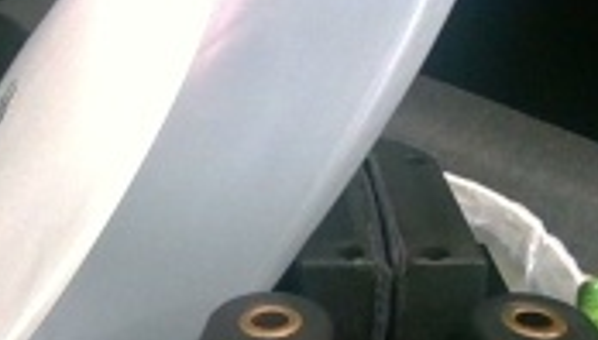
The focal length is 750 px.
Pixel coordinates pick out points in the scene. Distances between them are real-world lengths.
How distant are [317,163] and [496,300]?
0.94 inches

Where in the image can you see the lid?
(159,142)

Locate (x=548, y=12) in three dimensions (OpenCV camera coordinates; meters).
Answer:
(0.495, -0.315, 1.494)

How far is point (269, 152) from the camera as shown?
8.2 cm

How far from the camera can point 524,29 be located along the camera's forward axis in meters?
1.55

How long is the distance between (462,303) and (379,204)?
0.064 feet

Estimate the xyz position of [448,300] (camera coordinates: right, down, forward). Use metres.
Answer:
(0.017, 0.015, 0.084)

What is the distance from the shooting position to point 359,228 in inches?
3.60

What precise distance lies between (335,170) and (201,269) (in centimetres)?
1.8

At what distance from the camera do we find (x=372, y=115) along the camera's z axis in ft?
0.26

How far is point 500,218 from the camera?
263 mm

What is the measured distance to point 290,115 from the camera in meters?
0.08

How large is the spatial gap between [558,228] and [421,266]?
4.705 feet

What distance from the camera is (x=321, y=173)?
0.08 meters

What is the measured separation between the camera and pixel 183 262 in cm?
8.1
